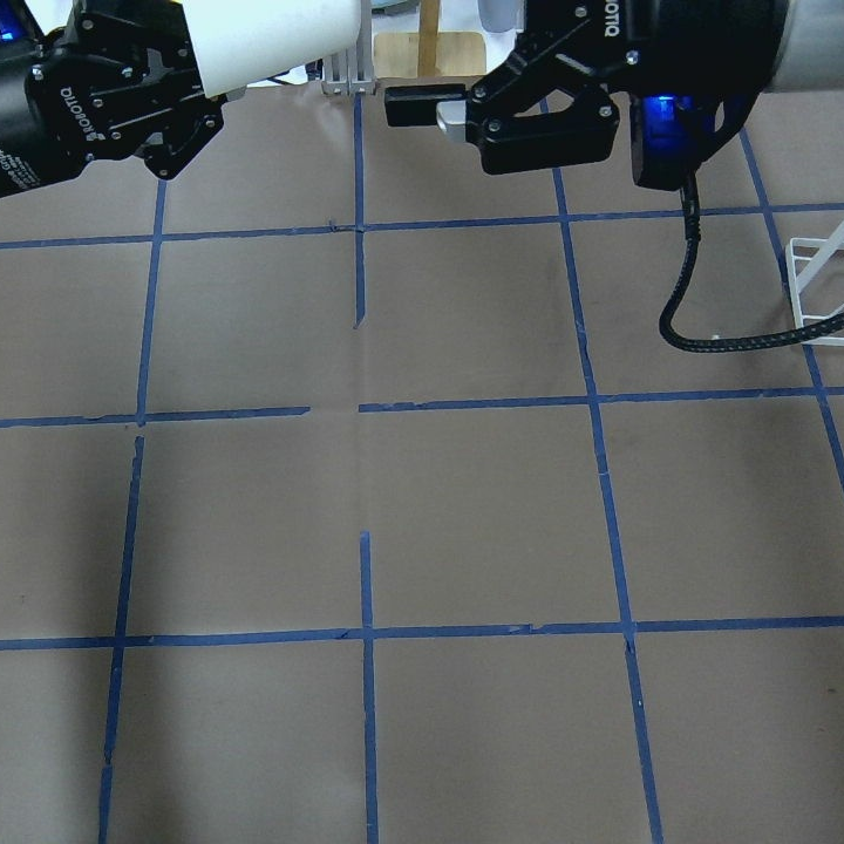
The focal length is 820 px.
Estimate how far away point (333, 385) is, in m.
0.900
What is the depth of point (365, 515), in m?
0.834
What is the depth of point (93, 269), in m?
0.984
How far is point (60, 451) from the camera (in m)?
0.884
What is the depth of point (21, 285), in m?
0.978
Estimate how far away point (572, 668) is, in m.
0.766
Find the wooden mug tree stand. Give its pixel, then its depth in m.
(430, 52), 1.167 m
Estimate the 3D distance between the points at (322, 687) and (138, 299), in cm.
48.7
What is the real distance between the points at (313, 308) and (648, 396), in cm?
38.0
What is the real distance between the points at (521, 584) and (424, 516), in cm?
11.5
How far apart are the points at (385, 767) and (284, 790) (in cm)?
9.2
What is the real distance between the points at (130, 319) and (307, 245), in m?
0.226
